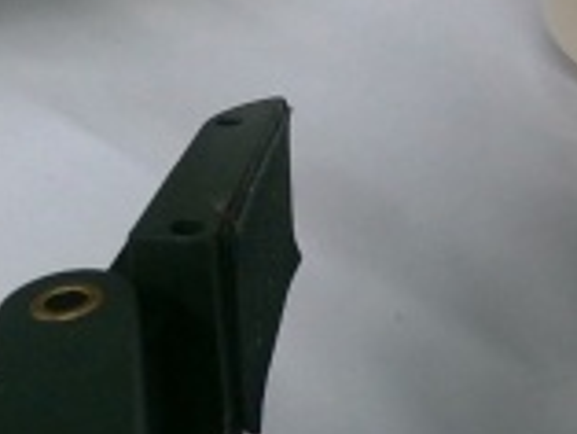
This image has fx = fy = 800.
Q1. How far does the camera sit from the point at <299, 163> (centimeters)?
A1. 15.5 cm

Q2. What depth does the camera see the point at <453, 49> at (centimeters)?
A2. 16.1 cm

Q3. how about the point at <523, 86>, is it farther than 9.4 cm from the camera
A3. yep

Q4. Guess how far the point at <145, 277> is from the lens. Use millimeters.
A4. 74 mm

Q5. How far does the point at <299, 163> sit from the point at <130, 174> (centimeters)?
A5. 3.3 cm

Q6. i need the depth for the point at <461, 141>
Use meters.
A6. 0.151 m

